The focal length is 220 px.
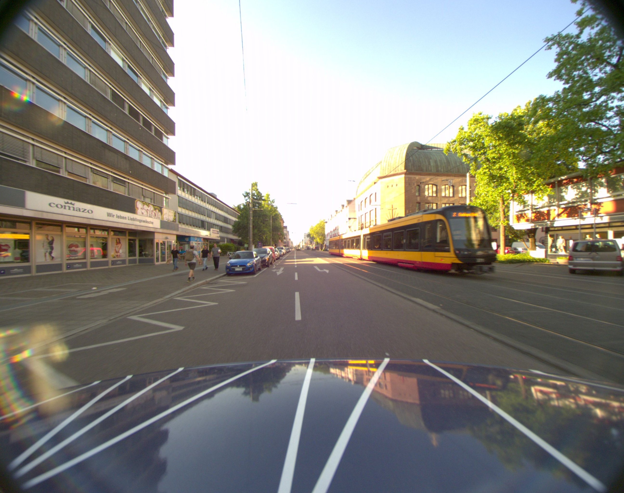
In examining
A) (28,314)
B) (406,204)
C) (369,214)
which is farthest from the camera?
(369,214)

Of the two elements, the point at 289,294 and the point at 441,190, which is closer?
the point at 289,294

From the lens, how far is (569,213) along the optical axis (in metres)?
20.4

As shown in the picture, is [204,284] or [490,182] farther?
[490,182]

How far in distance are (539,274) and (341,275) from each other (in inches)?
478

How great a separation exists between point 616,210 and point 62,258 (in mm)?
38620

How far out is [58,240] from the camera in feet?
39.6

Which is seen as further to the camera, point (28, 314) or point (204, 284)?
point (204, 284)

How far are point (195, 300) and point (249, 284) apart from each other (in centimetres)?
312

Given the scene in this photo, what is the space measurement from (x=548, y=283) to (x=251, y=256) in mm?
15605

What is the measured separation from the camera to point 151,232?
59.0 ft

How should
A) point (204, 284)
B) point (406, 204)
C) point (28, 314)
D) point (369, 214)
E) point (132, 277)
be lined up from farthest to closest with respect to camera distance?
point (369, 214), point (406, 204), point (132, 277), point (204, 284), point (28, 314)

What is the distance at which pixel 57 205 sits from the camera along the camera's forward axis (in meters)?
10.7

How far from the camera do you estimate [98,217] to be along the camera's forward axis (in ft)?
42.5

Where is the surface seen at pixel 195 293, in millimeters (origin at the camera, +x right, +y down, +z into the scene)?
(-4736, 1788, 8806)

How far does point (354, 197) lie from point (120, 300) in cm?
6227

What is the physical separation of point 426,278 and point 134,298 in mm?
12005

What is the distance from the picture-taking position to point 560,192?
21.1 metres

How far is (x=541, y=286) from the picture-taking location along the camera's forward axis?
911 cm

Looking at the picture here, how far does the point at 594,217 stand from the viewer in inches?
750

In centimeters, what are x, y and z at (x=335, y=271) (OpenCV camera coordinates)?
(146, 149, 1445)

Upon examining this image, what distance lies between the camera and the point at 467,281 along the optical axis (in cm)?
981

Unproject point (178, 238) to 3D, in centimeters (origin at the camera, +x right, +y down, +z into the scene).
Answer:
(-1488, -111, 2413)
